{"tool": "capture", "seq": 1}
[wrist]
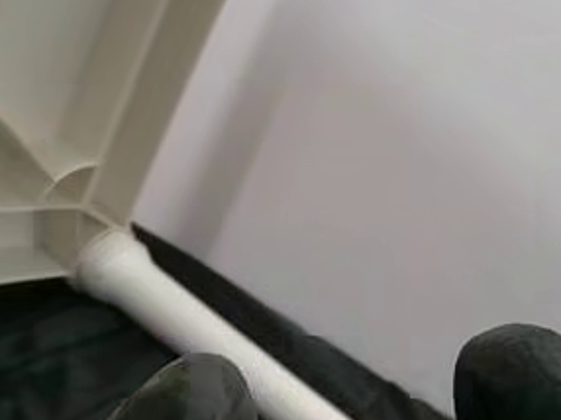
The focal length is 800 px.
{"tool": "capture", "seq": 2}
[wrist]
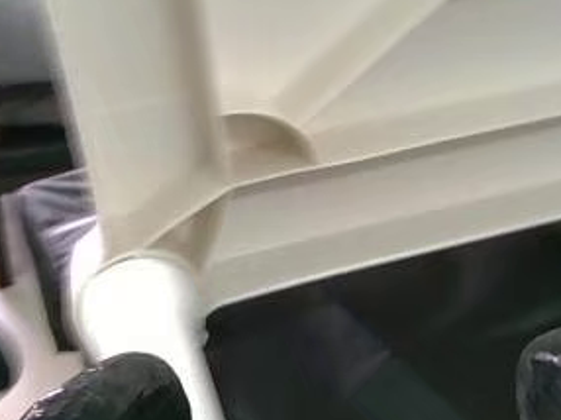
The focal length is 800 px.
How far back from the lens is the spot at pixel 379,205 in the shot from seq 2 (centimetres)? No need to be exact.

approximately 33 cm

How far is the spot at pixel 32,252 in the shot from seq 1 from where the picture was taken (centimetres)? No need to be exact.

approximately 49 cm

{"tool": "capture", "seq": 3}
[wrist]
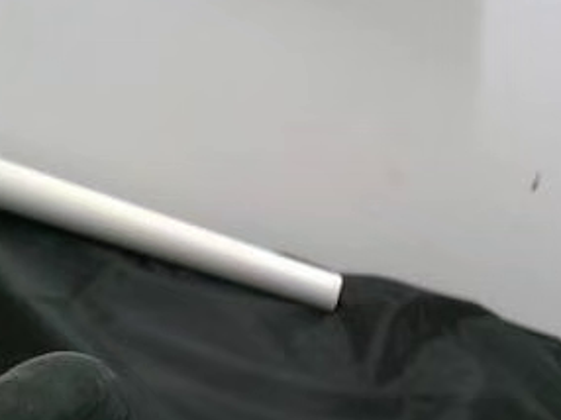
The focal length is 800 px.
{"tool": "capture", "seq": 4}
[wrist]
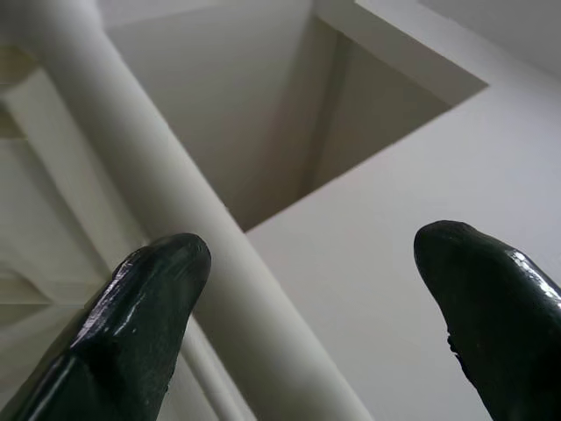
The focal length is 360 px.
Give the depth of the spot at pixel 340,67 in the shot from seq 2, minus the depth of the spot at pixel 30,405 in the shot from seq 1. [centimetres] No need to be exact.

-8 cm

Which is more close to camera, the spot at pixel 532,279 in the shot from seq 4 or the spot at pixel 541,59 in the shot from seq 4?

the spot at pixel 532,279 in the shot from seq 4

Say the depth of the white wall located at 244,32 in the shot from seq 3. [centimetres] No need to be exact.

approximately 54 cm

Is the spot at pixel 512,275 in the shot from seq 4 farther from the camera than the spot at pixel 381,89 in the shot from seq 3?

no

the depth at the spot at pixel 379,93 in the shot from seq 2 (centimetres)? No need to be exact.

approximately 31 cm

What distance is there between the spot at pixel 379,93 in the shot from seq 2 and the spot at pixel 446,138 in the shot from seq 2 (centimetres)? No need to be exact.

approximately 4 cm

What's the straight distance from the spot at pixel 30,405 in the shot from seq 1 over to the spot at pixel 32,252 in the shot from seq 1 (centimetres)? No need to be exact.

approximately 13 cm

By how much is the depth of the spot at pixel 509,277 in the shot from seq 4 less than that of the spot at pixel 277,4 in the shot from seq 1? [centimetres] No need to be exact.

51 cm

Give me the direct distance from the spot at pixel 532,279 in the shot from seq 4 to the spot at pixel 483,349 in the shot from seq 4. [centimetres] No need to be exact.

approximately 2 cm

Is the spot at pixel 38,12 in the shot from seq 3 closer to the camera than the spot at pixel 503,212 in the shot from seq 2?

no

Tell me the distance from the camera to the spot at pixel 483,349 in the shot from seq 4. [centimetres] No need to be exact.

approximately 7 cm

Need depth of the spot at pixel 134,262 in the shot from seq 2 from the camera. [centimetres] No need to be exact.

approximately 30 cm

